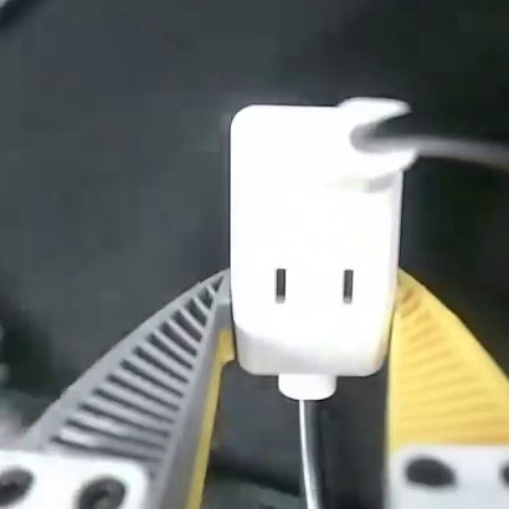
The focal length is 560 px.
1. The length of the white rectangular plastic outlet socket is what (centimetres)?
Around 5.4 cm, longest side.
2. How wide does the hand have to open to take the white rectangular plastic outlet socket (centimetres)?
3.3 cm
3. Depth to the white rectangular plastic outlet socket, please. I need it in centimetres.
Looks like 10.7 cm.
